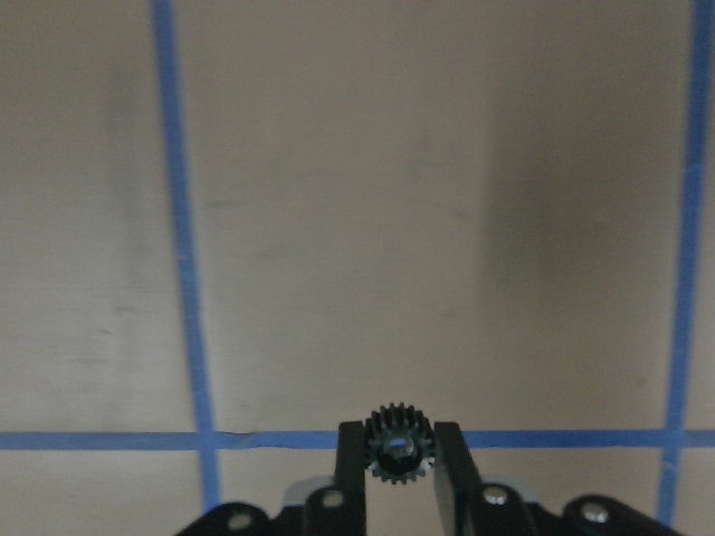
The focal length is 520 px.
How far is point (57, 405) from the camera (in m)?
0.262
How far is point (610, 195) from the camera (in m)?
0.242
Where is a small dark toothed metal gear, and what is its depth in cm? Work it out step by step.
Pixel: (398, 432)
Endpoints: (399, 403), (399, 481)
Apparent span = 481 - 403 = 78 px
Real span ≈ 2.2 cm
Distance from the camera = focal length * real span / apparent span = 520 * 2.2 / 78 = 14.7 cm
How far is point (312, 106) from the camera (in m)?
0.235
